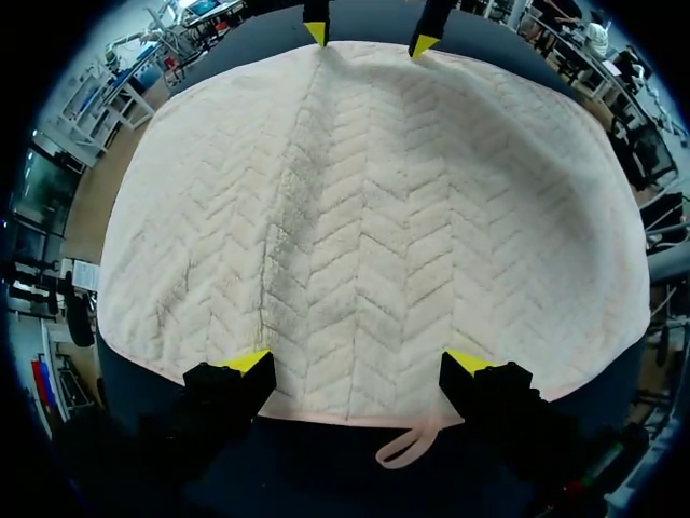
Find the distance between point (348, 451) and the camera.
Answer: 101 millimetres
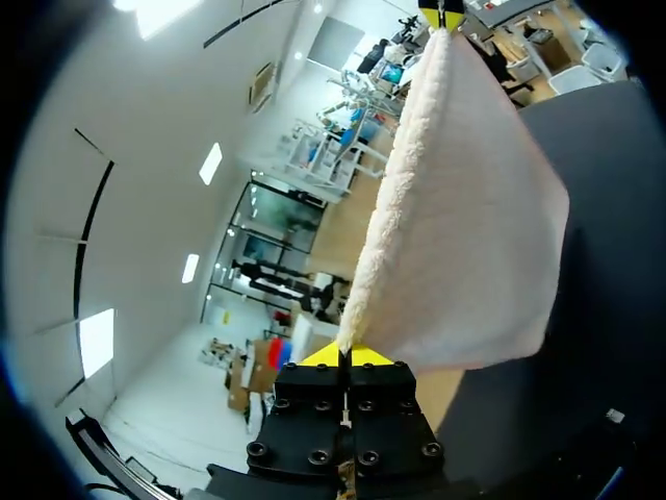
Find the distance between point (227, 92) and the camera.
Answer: 1761 millimetres
